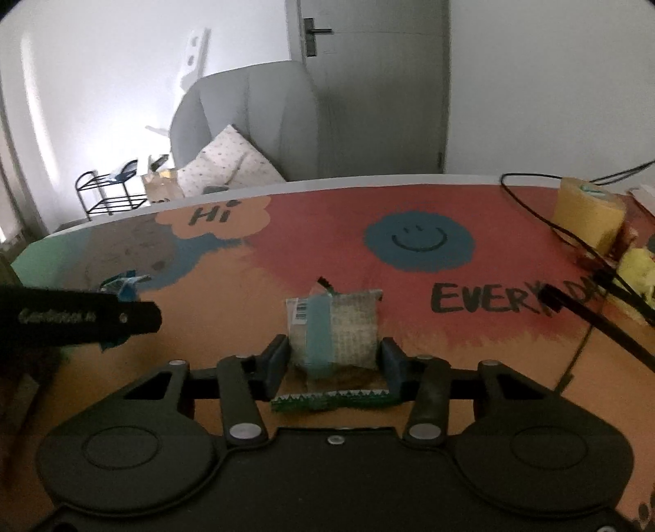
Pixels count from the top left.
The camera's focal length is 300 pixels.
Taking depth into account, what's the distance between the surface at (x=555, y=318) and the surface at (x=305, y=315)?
17.1 centimetres
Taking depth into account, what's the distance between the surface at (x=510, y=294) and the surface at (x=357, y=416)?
14.2 centimetres
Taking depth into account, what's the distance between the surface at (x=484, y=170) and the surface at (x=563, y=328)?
130.3 centimetres
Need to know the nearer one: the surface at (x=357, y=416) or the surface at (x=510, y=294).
the surface at (x=357, y=416)
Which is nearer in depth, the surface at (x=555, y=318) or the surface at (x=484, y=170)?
the surface at (x=555, y=318)
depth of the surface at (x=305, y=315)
15.0 centimetres
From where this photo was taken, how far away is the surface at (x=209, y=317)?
20.0 centimetres
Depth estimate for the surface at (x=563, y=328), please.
16.4 centimetres
